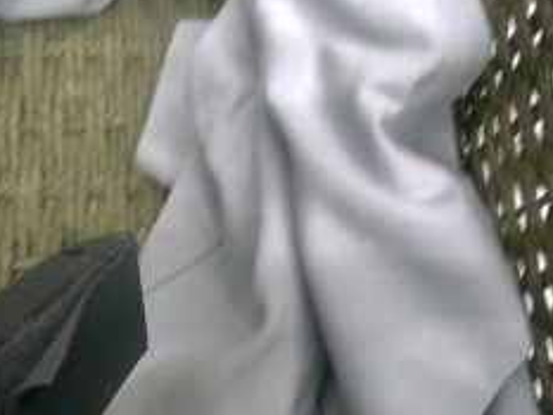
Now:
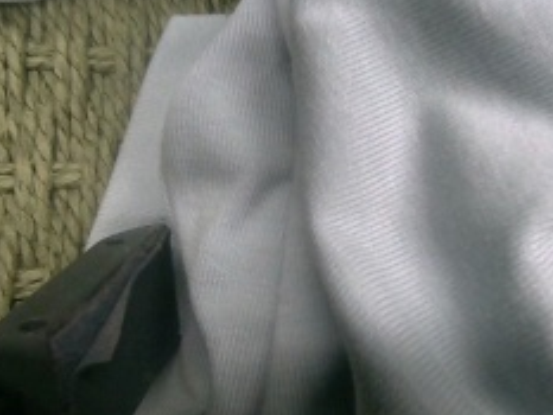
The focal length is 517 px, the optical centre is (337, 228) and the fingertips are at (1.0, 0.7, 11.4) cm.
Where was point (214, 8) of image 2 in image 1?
[203, 16]
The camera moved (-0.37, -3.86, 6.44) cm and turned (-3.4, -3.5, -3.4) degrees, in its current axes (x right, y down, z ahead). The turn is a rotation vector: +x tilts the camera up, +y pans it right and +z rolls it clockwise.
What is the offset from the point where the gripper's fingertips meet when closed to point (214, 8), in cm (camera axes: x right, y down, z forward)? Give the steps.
Same point in image 1: (203, 16)
Lens distortion: small
With the camera's turn undone = (203, 16) rotated by (3.4, 3.5, 3.4) degrees = (247, -24)
Parallax in x = 247 - 214 = 33 px
Pixels from centre = 247 - 337 = -90 px
Depth = (focal length * move right - pixels from centre * move ahead) / parallax = (517 * (-0.37) - (-90) * 6.44) / 33 = (-191.29 - (-579.6)) / 33 = 388.31 / 33 = 11.8 cm
Right of the camera = (x - centre x) * depth / focal length = (214 - 337) * 11.8 / 517 = -2.8 cm
Down from the camera = (y - centre y) * depth / focal length = (8 - 228) * 11.8 / 517 = -5.0 cm
Offset = (right, down, depth) - fingertips = (-2.8, -5.0, 11.8) - (1.0, 0.7, 11.4) = (-3.8, -5.7, 0.4) cm
If I closed now, would that point be between the fingertips? no
